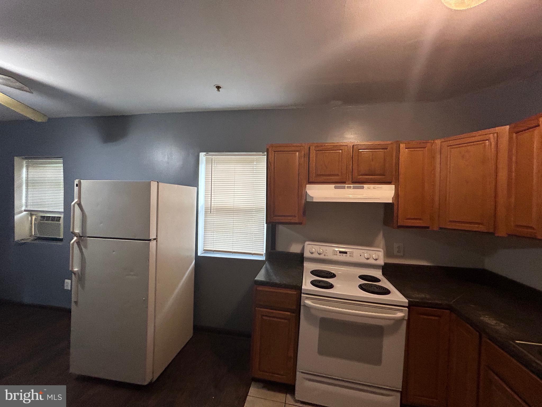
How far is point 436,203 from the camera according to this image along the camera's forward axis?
163 centimetres

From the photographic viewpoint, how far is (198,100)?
2047mm

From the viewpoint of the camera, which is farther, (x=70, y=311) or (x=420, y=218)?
(x=70, y=311)

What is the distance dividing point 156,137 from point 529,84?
3.39 m

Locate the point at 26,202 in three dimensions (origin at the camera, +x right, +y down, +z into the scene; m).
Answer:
(-3.33, -0.02, 2.75)

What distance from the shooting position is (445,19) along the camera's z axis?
1047 mm

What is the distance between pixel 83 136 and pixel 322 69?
9.71ft

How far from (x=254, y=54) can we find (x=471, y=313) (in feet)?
6.98

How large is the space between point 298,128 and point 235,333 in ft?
7.64

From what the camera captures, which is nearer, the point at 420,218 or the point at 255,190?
the point at 420,218

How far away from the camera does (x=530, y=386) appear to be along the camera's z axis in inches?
33.0

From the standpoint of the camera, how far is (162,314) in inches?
65.8

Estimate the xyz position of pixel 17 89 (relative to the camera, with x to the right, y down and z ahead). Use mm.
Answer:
(-2090, -941, 1662)

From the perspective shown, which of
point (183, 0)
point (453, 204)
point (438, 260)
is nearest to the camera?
point (183, 0)

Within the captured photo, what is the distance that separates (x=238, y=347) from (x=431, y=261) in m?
2.09

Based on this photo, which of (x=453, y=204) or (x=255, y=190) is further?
(x=255, y=190)

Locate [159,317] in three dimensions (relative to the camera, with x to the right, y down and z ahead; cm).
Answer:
(-90, 92, 163)

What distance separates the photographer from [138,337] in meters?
1.54

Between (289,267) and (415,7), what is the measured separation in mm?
1911

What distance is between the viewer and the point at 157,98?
203 centimetres

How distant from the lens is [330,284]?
1.54 m

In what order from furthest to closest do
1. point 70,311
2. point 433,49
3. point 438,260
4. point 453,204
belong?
point 70,311, point 438,260, point 453,204, point 433,49

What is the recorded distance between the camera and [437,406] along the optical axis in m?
1.38
